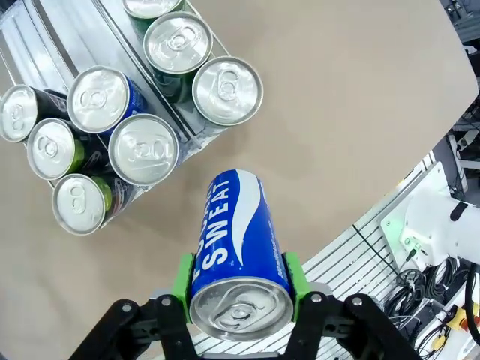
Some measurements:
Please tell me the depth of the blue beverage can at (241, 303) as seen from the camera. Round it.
roughly 11 cm
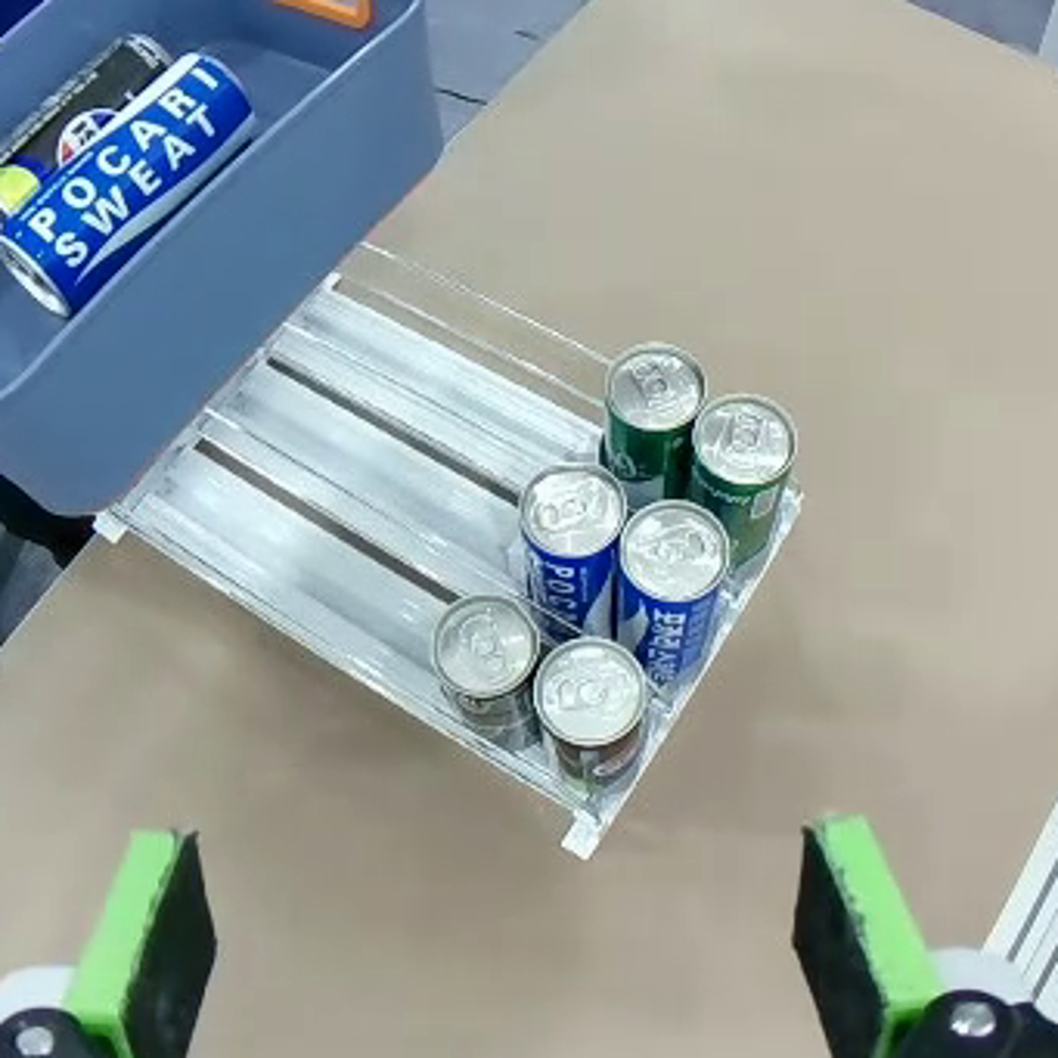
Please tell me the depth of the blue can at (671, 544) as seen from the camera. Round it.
roughly 52 cm
